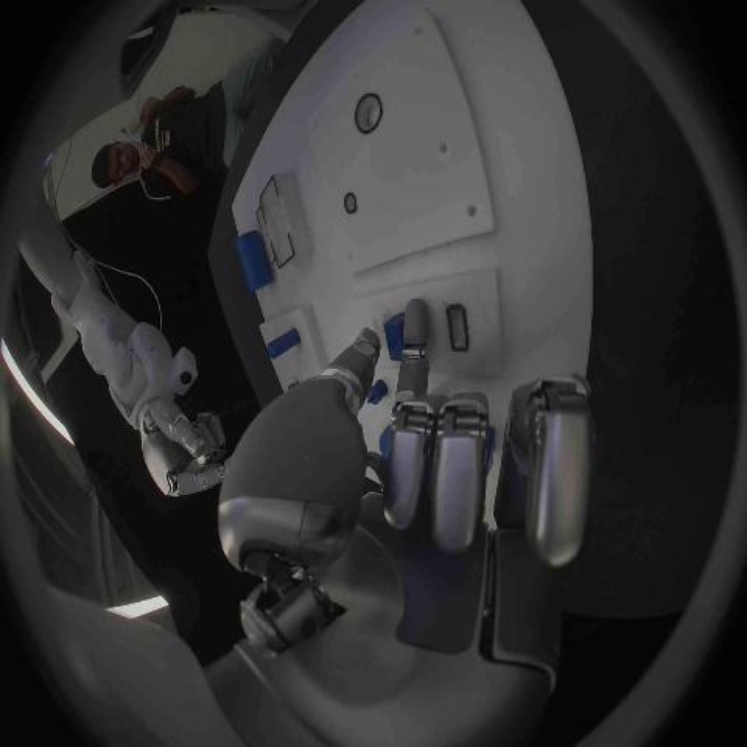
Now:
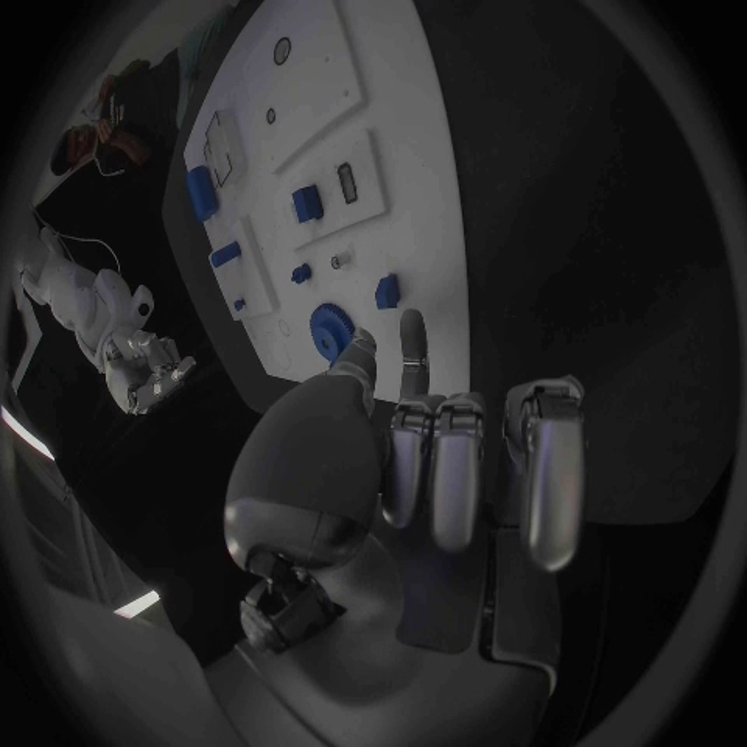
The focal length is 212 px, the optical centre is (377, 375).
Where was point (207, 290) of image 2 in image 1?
[254, 348]
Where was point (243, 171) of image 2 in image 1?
[307, 255]
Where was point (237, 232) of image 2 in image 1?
[296, 320]
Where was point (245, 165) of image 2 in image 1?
[310, 249]
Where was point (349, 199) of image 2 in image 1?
[456, 347]
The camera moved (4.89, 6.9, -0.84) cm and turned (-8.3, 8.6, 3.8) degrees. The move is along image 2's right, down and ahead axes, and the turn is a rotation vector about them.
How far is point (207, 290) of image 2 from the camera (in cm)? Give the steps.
In image 1: (254, 348)
Lens distortion: too large to triangulate
Depth by eye ≈ 36.2 cm
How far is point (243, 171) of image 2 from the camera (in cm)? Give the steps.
In image 1: (307, 255)
Lens distortion: too large to triangulate
Depth by eye ≈ 16.1 cm
